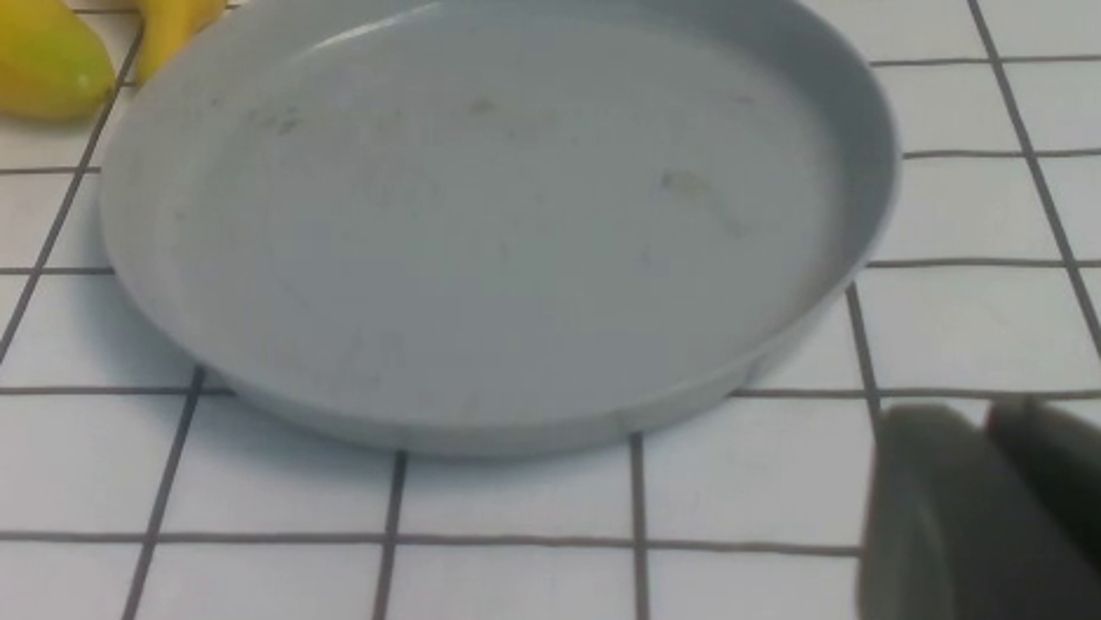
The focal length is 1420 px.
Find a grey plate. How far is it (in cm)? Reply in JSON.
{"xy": [491, 186], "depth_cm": 35.6}
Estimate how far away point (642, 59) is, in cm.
38.8
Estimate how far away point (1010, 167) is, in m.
0.347
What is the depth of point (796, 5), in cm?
37.2
